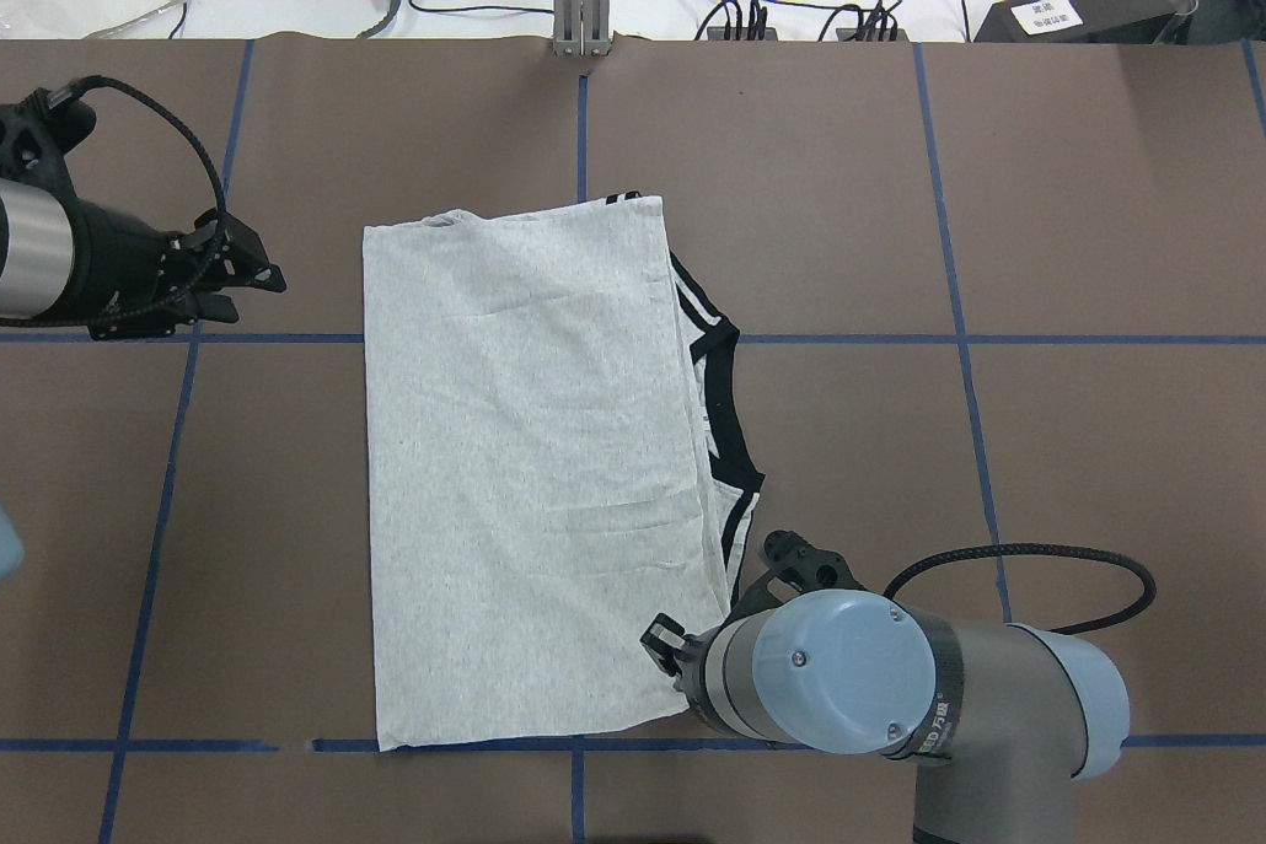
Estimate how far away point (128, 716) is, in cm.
76.2
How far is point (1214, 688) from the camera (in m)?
0.786
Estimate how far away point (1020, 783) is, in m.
0.423
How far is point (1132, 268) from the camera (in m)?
0.936
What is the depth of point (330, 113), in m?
0.999
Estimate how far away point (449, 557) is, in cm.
81.1
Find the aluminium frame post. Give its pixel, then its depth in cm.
(579, 27), 99.3 cm
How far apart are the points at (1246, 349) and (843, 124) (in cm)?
48.9
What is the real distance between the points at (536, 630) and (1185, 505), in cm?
64.2
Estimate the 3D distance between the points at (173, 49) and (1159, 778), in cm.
129.3
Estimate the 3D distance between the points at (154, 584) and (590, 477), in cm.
41.9
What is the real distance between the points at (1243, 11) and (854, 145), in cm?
63.2
